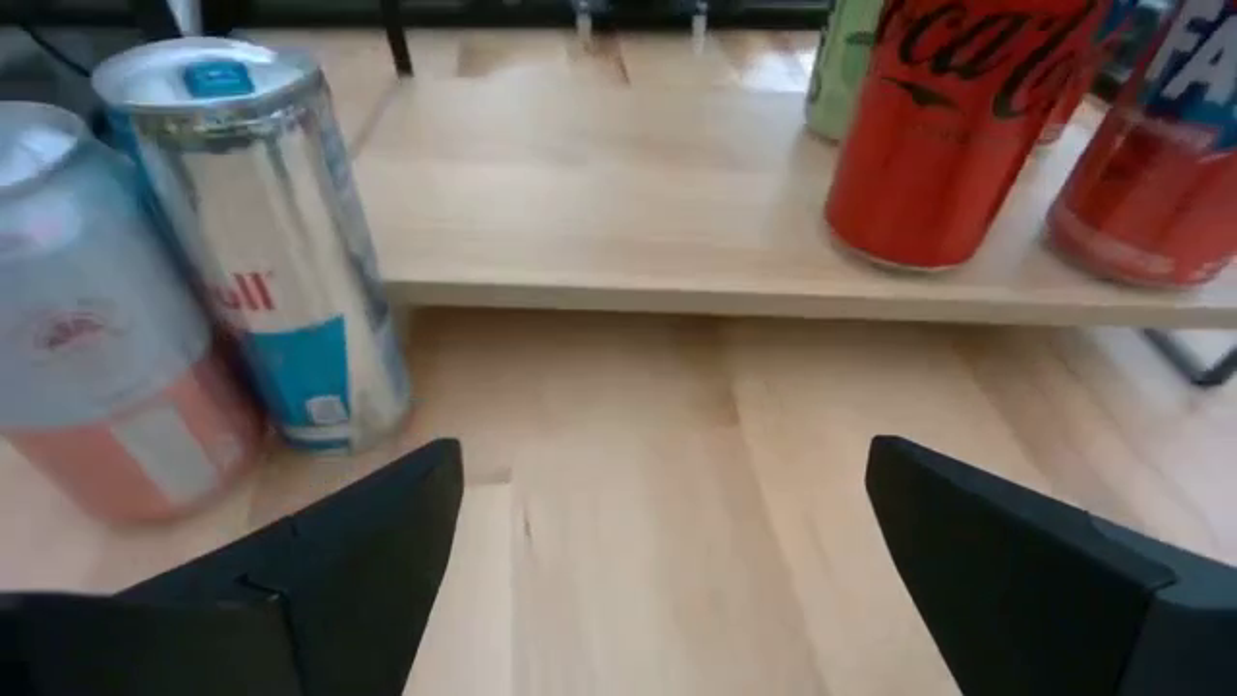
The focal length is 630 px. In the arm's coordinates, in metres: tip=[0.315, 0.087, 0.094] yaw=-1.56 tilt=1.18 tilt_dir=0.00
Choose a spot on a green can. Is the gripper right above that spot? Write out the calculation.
Green can: pixel (843, 49)
Going straight down, the gripper lands at: (641, 684)
Gap right in the picture ≈ 0.101 m
Gap up in the picture ≈ 0.256 m
Picture right, in the arm's axes = (cos(yaw), sin(yaw)) = (cos(-1.56), sin(-1.56)) = (0.011, -1.000)
Picture up, in the arm's axes = (-sin(yaw), cos(yaw)) = (1.000, 0.011)
Move = gap right × picture right + gap up × picture up = 0.101 × (0.011, -1.000) + 0.256 × (1.000, 0.011) = (0.257, -0.098) m
Target = tip + move = (0.315, 0.087) + (0.257, -0.098) = (0.572, -0.011) m
Length of the move = √(0.257² + (-0.098)²) = 0.275 m
Lined up (within 0.02 m)? 0.275 ≥ 0.02, so no
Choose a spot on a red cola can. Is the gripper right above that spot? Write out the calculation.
Red cola can: pixel (977, 58)
Going straight down, the gripper lands at: (641, 684)
Gap right in the picture ≈ 0.101 m
Gap up in the picture ≈ 0.137 m
Picture right, in the arm's axes = (cos(yaw), sin(yaw)) = (cos(-1.56), sin(-1.56)) = (0.011, -1.000)
Picture up, in the arm's axes = (-sin(yaw), cos(yaw)) = (1.000, 0.011)
Move = gap right × picture right + gap up × picture up = 0.101 × (0.011, -1.000) + 0.137 × (1.000, 0.011) = (0.138, -0.099) m
Target = tip + move = (0.315, 0.087) + (0.138, -0.099) = (0.453, -0.012) m
Length of the move = √(0.138² + (-0.099)²) = 0.170 m
Lined up (within 0.02 m)? 0.170 ≥ 0.02, so no
